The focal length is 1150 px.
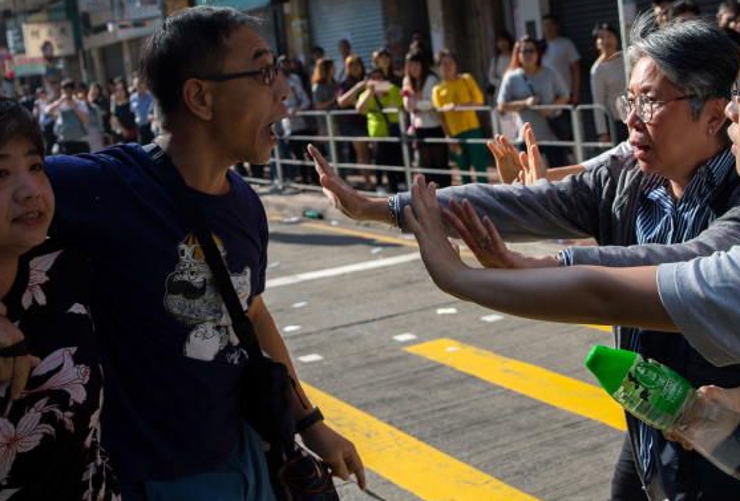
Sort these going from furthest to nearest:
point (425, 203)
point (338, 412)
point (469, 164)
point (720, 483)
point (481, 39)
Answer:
point (481, 39) → point (469, 164) → point (338, 412) → point (720, 483) → point (425, 203)

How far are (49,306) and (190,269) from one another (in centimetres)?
42

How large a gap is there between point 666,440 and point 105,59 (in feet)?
121

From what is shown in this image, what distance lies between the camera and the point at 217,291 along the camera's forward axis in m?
2.60

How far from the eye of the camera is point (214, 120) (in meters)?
2.62

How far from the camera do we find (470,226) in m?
2.07

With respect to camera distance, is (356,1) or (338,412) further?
(356,1)

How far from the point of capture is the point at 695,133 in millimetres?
2516

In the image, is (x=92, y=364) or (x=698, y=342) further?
(x=92, y=364)

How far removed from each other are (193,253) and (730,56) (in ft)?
4.21

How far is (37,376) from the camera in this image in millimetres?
2143

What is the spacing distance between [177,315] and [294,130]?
13.5m

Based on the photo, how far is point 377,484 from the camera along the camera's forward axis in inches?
198

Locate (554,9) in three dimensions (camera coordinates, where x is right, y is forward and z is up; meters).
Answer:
(2.54, 15.63, 3.31)

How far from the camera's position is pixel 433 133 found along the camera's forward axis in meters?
12.8

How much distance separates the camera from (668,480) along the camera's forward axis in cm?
251

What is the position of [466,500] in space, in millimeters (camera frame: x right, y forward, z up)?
(398, 4731, -1022)

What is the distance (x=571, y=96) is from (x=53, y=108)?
42.7ft

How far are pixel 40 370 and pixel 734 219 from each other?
4.59 feet

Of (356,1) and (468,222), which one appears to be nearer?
(468,222)

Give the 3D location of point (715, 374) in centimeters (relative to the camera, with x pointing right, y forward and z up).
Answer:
(74, 246, -26)

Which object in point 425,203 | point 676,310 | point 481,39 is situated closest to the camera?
point 676,310

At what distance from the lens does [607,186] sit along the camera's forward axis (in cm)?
285
